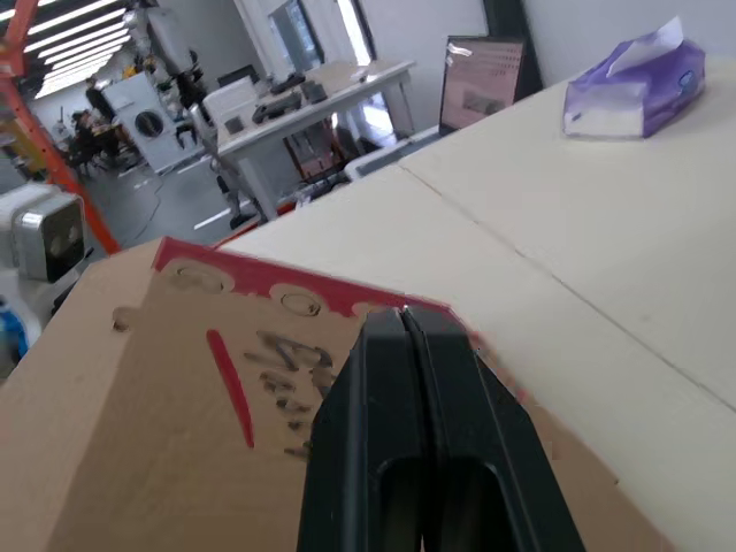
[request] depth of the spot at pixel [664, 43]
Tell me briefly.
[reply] 471 mm, roughly.
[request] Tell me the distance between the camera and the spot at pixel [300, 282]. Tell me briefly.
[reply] I'd say 204 mm.
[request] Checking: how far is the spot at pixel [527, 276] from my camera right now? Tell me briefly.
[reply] About 357 mm.
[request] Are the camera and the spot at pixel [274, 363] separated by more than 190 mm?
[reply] No.
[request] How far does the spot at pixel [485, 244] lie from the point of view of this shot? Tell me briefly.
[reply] It's about 417 mm away.
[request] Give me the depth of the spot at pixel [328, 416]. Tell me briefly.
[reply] I'd estimate 66 mm.
